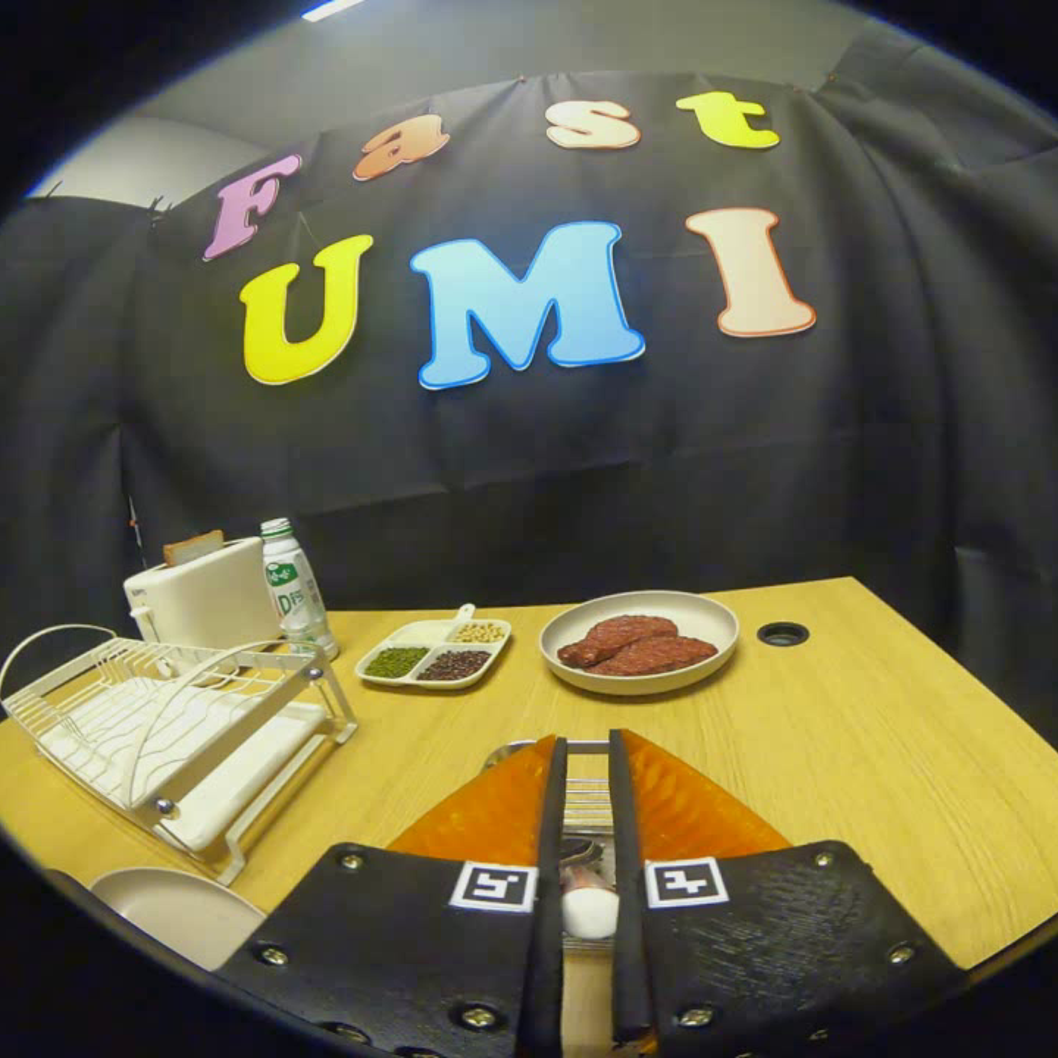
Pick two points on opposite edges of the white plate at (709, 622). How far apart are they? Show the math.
Actual size ≈ 19.6 cm
Edge pixels: (541, 648), (738, 637)
Size in the image = √((738 − 541)² + (648 − 637)²) = 197 px
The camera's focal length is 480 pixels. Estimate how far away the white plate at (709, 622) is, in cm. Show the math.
Depth = focal length × actual size ÷ size in the image = 480 × 19.6 ÷ 197 = 47.8 cm
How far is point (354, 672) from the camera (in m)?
0.45
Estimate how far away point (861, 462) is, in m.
0.67
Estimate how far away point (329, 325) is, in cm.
65.1
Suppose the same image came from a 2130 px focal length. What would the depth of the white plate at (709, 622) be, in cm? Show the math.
Depth = focal length × actual size ÷ size in the image = 2130 × 19.6 ÷ 197 = 211.9 cm
